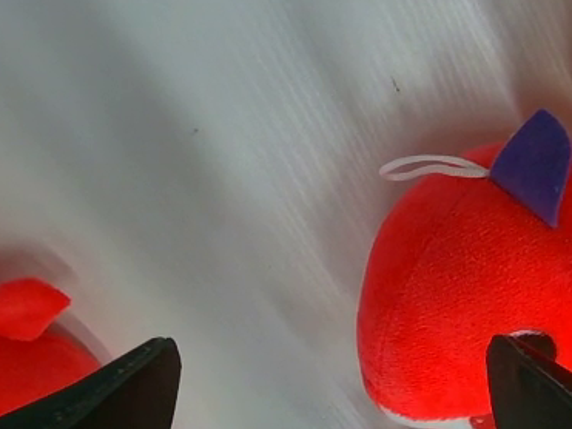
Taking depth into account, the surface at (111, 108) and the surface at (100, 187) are 0.036 m apart.
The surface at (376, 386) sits 0.214 m from the camera.
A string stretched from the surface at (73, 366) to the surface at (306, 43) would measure 0.177 m.
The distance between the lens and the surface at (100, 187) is 0.273 m.
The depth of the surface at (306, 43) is 0.247 m.
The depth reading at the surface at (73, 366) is 0.280 m.
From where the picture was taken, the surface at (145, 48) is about 0.250 m away.
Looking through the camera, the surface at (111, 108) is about 0.260 m away.
